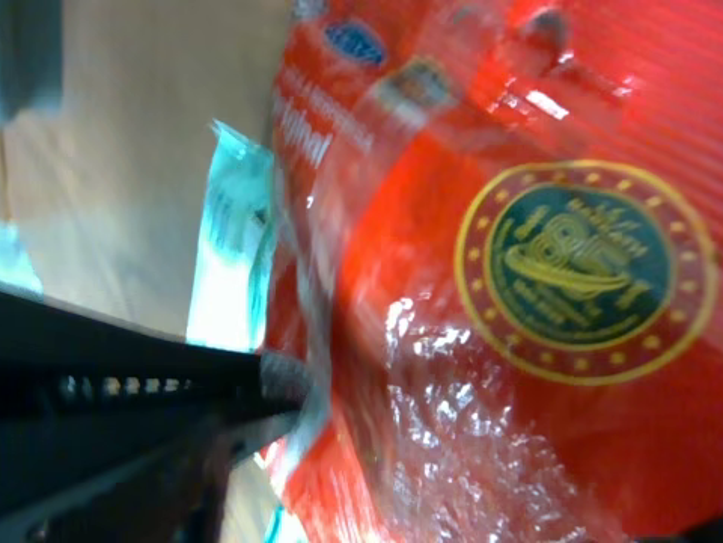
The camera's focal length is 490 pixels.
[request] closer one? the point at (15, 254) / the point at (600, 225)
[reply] The point at (600, 225).
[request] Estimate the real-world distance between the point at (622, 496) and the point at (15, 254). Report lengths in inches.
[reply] 39.8 in.
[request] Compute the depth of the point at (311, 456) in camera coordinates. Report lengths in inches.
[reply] 4.6 in.
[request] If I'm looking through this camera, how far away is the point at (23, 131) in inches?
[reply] 23.3 in.
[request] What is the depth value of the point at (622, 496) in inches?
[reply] 2.6 in.
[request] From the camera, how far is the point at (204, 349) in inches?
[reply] 4.8 in.
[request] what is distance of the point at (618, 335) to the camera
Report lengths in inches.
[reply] 2.8 in.
